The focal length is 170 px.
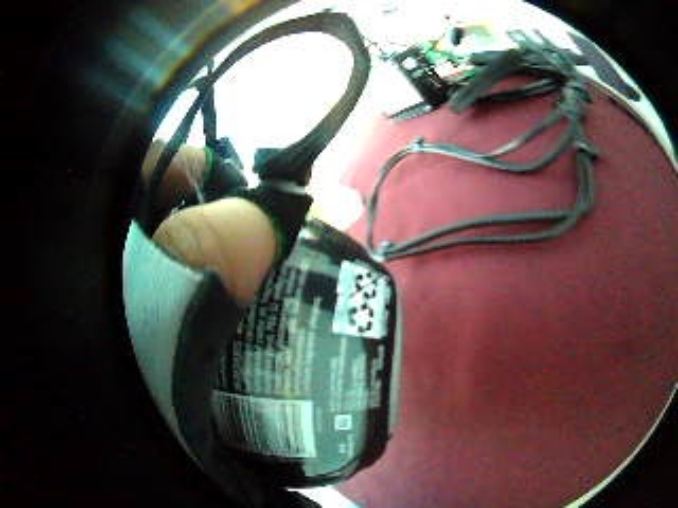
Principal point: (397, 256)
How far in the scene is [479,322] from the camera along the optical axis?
0.062m

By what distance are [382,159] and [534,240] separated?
187mm

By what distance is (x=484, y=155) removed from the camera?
0.244 feet

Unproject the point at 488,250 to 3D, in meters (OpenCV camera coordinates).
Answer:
(0.039, -0.002, 0.068)

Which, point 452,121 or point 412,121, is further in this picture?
point 412,121

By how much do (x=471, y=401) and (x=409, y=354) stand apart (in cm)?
4.1

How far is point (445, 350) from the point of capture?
6.9 centimetres

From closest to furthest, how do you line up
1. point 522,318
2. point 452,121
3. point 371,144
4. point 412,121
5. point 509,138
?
point 522,318 < point 509,138 < point 452,121 < point 412,121 < point 371,144

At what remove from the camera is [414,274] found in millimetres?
98

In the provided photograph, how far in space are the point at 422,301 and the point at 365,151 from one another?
0.273m

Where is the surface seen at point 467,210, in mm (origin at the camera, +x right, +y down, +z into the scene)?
(36, -23, 83)

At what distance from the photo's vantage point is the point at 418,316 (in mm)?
86

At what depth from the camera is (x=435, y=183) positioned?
10.5 cm

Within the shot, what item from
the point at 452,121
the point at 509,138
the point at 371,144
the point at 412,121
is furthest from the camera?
the point at 371,144

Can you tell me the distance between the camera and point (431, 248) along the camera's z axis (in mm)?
88

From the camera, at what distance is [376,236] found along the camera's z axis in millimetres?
141

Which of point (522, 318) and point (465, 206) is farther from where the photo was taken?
point (465, 206)

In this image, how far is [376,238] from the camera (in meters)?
0.140

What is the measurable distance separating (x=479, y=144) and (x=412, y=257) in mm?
84

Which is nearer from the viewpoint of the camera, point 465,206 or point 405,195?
point 465,206

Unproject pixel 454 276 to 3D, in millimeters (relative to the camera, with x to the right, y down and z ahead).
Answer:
(26, 9, 78)

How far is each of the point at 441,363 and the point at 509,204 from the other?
0.256 feet

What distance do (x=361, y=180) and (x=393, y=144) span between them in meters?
0.064
